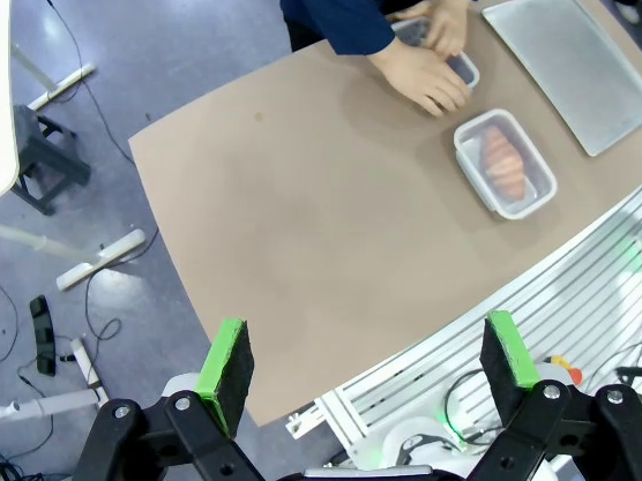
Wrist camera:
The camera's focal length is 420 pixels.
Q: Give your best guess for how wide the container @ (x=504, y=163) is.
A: Approx. 19.9 centimeters.
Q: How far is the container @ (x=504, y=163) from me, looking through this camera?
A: Approx. 71.9 centimeters.
